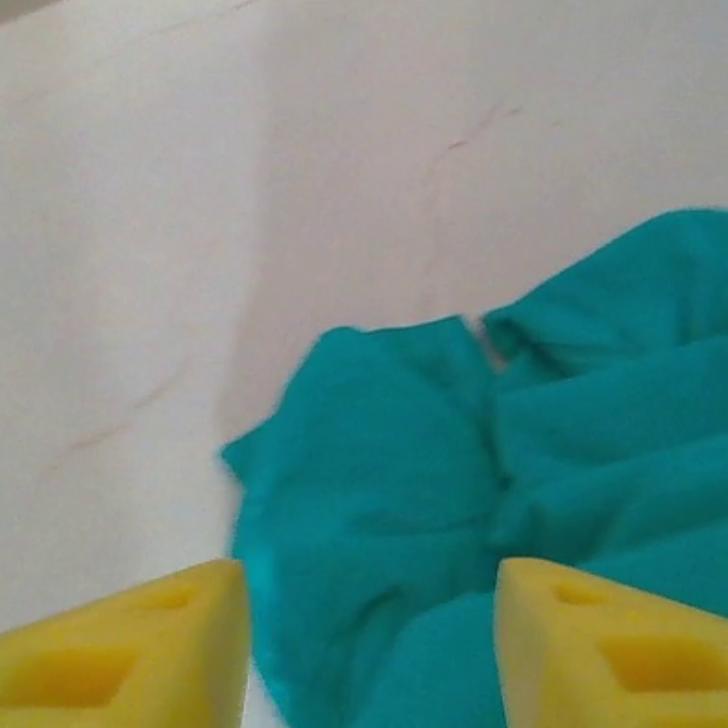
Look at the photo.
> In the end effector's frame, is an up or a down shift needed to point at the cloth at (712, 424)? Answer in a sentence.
In the gripper's frame, pointing straight at the cloth at (712, 424) requires the gripper to move down.
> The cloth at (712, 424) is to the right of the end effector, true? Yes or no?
yes
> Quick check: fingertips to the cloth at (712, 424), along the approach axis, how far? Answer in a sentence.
For the fingertips to be even with the cloth at (712, 424), the arm must advance 18.5 centimeters.
